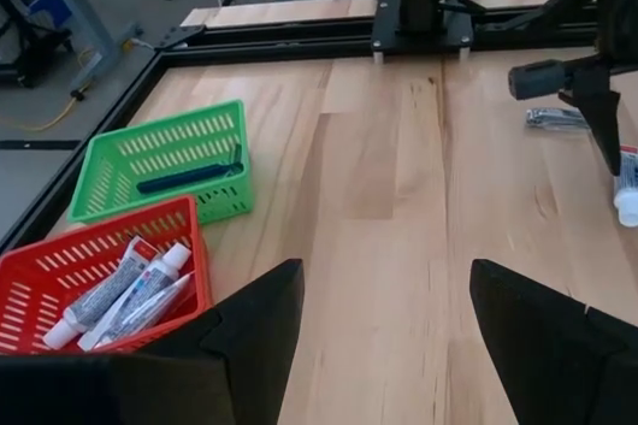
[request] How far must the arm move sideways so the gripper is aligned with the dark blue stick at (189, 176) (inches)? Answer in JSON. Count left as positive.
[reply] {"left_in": 7.1}
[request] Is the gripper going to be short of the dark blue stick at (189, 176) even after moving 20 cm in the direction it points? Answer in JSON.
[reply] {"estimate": true}
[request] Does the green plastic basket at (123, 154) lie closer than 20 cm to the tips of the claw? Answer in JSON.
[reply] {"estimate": false}
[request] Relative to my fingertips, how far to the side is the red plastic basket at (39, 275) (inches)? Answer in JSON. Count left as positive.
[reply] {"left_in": 10.5}
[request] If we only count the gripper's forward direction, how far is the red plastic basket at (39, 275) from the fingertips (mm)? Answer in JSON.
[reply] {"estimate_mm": 179}
